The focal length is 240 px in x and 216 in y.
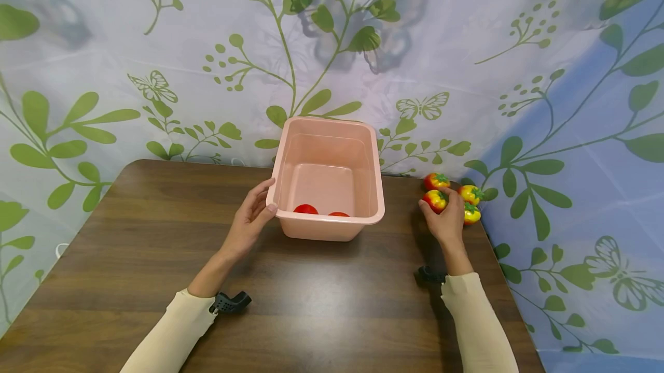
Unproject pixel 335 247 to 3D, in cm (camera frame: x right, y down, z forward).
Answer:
(1.9, 16.6, 60.2)

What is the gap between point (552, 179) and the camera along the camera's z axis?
0.502m

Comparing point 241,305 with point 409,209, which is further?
point 409,209

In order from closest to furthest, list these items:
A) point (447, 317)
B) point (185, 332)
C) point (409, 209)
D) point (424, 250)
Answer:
point (185, 332), point (447, 317), point (424, 250), point (409, 209)

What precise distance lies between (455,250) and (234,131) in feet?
1.912

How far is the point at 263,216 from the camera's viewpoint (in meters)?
0.428

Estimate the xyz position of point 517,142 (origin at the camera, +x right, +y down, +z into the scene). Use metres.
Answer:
(0.464, -0.123, 0.595)

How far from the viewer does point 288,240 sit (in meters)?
0.597

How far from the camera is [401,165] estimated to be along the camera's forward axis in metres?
0.748

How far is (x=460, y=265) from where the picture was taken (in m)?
0.478

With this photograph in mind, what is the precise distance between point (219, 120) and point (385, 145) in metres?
0.432

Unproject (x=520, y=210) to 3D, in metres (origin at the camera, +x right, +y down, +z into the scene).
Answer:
(0.457, 0.061, 0.577)

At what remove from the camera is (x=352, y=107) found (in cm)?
61.1

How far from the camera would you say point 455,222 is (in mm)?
540

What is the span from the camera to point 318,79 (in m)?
0.531

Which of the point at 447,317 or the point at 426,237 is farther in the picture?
the point at 426,237

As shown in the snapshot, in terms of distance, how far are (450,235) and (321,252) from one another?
0.293 metres

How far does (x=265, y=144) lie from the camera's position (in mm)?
669

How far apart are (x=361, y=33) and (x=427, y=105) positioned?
0.758 feet

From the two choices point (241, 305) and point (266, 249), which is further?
point (266, 249)

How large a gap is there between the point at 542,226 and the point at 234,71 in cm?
71.6

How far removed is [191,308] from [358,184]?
500mm

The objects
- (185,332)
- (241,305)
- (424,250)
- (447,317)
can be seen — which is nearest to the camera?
(185,332)
